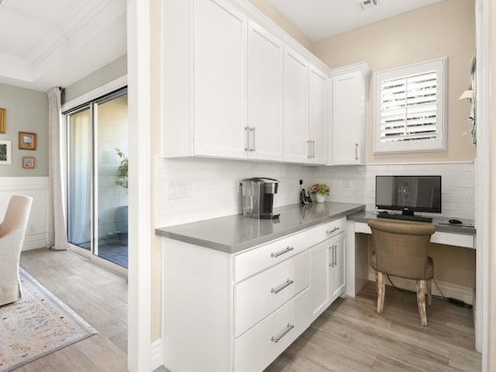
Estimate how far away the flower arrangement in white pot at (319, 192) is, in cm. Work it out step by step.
Edges: (309, 190), (329, 190)
Real span ≈ 24.8 cm
Span in the image = 329 - 309 = 20 px
Focal length ≈ 290 px
Depth = focal length · real span / span in the image = 290 · 24.8 / 20 = 359.6 cm
